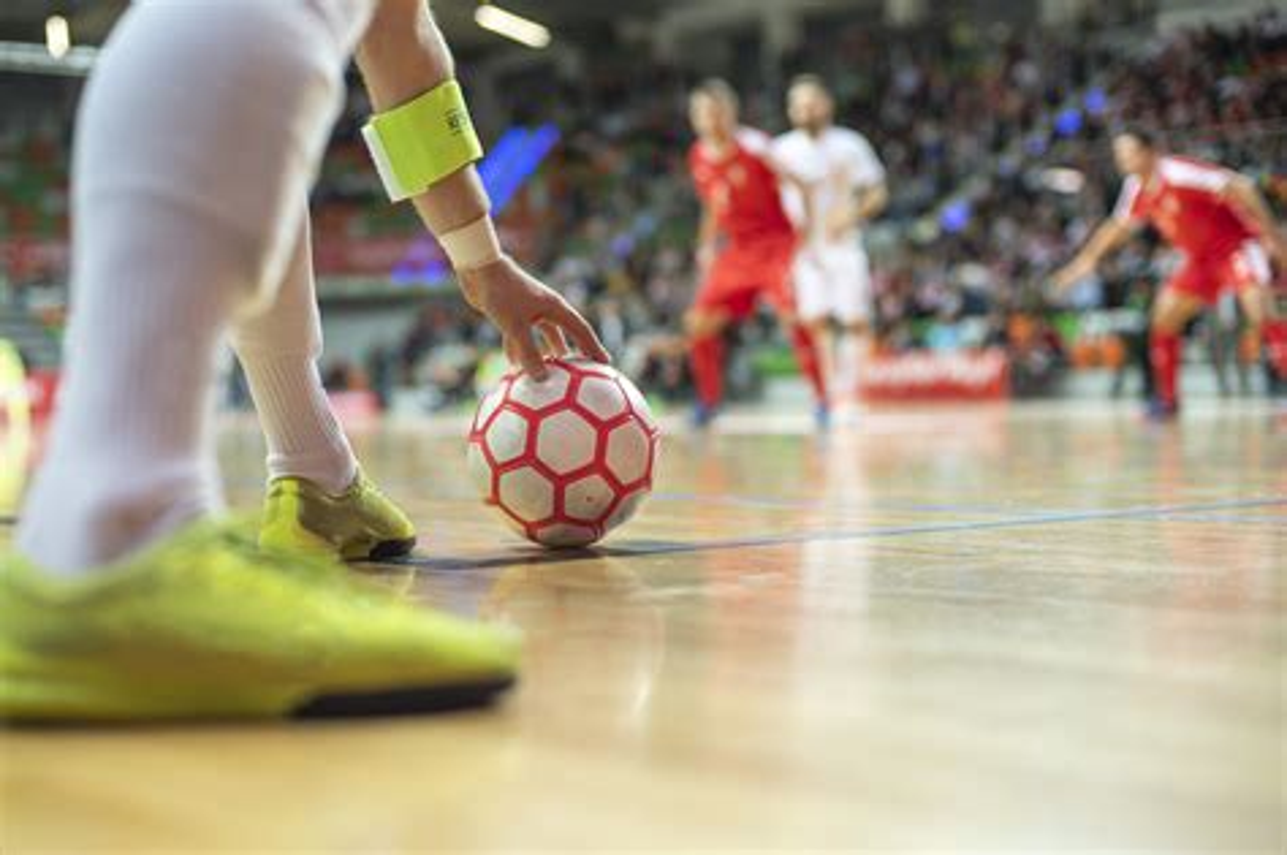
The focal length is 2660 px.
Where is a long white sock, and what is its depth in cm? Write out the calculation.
Pixel: (294, 381)
Edges: (302, 218), (310, 479)
Apparent size = sqrt((310 - 302)^2 + (479 - 218)^2) = 261 px
Physical size ≈ 29.5 cm
Distance from the camera = focal length * physical size / apparent size = 2660 * 29.5 / 261 = 300.7 cm
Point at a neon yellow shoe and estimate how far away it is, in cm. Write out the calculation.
Pixel: (335, 522)
Edges: (264, 511), (414, 533)
Apparent size = sqrt((414 - 264)^2 + (533 - 511)^2) = 152 px
Physical size ≈ 17.2 cm
Distance from the camera = focal length * physical size / apparent size = 2660 * 17.2 / 152 = 301.0 cm
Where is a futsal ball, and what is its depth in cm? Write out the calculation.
Pixel: (563, 451)
Edges: (476, 481), (655, 422)
Apparent size = sqrt((655 - 476)^2 + (481 - 422)^2) = 188 px
Physical size ≈ 23.2 cm
Distance from the camera = focal length * physical size / apparent size = 2660 * 23.2 / 188 = 328.3 cm
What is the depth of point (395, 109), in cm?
288.2
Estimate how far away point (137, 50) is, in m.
2.186
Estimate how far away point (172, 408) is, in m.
2.109
